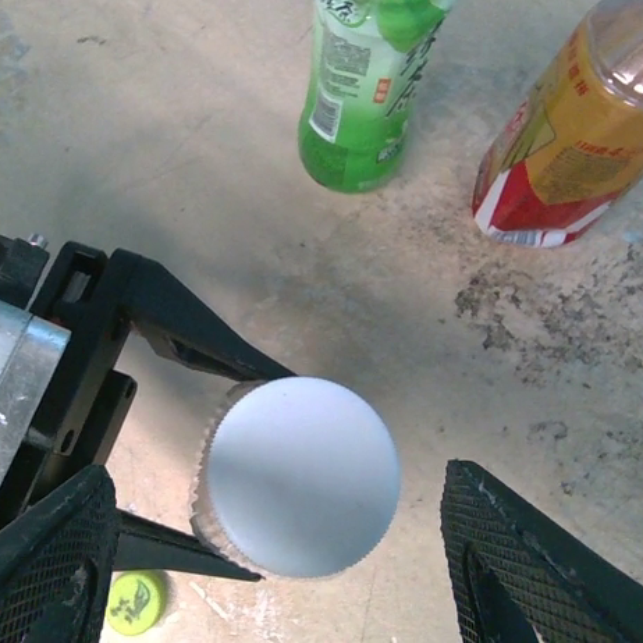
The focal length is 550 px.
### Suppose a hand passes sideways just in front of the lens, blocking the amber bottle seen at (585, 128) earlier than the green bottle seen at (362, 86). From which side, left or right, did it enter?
right

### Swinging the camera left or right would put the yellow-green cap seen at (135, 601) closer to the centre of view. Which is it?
left

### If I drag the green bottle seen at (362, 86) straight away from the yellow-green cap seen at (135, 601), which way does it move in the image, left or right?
right

